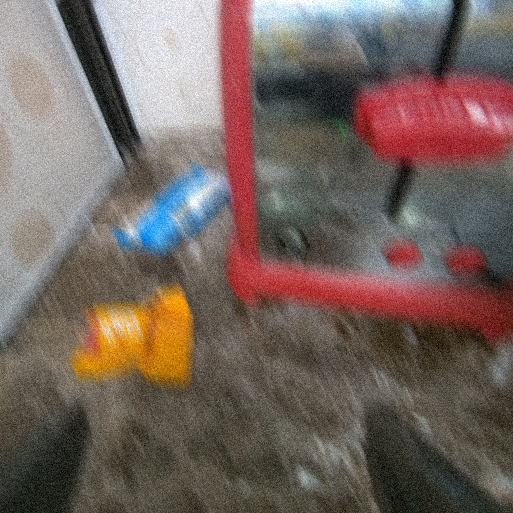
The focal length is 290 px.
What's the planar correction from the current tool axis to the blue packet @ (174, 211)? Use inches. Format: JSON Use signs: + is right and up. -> {"right_in": -1.8, "up_in": 0.1}
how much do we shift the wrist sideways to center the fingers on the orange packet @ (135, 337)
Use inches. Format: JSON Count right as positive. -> {"right_in": -2.3}
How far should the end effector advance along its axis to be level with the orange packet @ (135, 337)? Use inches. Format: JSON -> {"estimate_in": 3.4}
